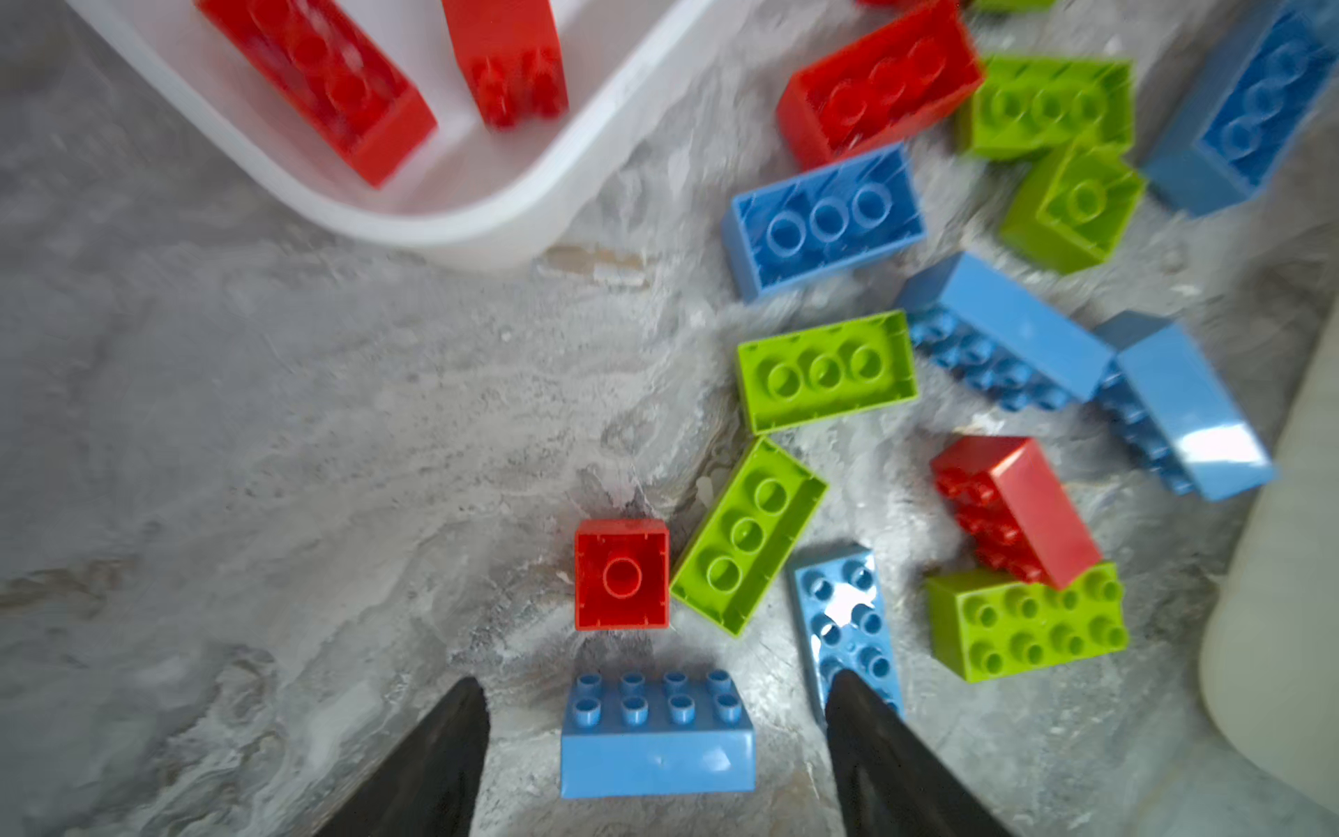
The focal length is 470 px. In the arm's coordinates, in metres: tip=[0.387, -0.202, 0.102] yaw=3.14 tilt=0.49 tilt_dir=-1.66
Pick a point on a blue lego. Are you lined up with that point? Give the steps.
Blue lego: at (656, 754)
Spot straight below the gripper: (640, 595)
Offset right in the image ≈ 0.005 m
Offset up in the image ≈ -0.046 m
Image right, in the arm's axes = (cos(yaw), sin(yaw)) = (cos(3.14), sin(3.14)) = (-1.000, 0.002)
Image up, in the arm's axes = (-sin(yaw), cos(yaw)) = (-0.002, -1.000)
Move = offset right × image right + offset up × image up = 0.005 × (-1.000, 0.002) + (-0.046) × (-0.002, -1.000) = (-0.005, 0.046) m
Target = tip + move = (0.387, -0.202) + (-0.005, 0.046) = (0.382, -0.156) m
Length of the move = √((-0.005)² + 0.046²) = 0.046 m
Lined up (within 0.02 m)? 0.046 ≥ 0.02, so no
